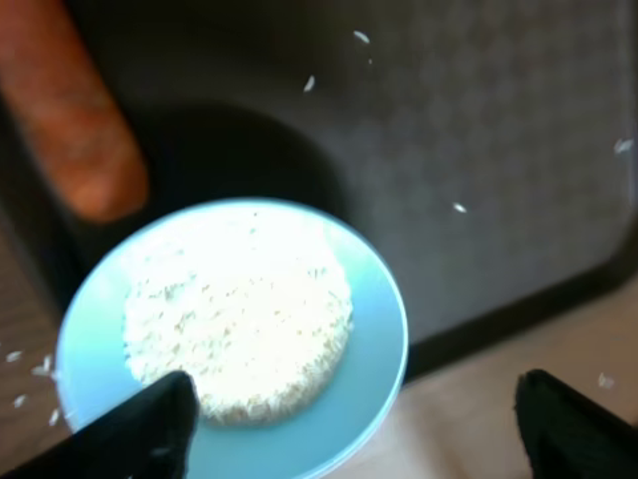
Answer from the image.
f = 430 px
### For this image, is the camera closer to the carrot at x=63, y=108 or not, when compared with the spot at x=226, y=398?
yes

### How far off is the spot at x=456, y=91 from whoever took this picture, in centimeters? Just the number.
18.9

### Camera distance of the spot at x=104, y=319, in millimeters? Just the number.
151

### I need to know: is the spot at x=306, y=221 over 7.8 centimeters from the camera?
yes

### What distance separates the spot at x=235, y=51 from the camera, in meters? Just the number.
0.168

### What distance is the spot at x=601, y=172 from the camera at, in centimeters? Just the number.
21.7

